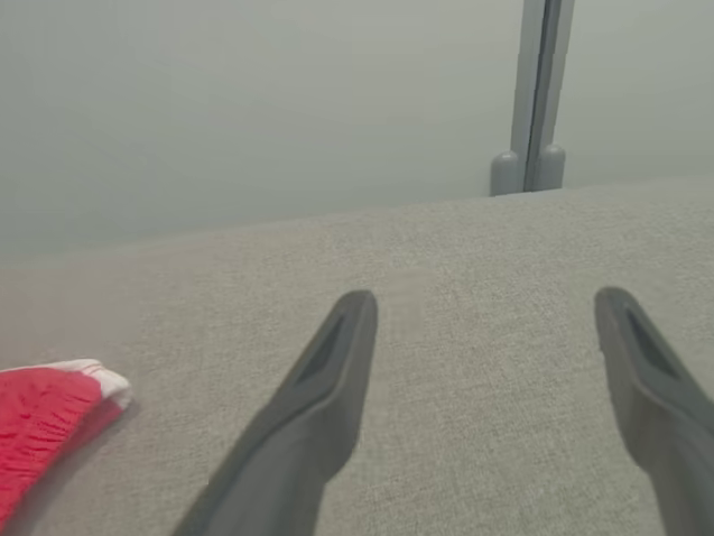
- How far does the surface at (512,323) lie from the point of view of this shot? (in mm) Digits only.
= 271
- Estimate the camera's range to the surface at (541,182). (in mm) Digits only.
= 768
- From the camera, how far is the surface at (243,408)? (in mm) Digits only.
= 250
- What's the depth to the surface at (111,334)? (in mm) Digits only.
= 304
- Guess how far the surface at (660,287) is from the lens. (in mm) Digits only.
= 281
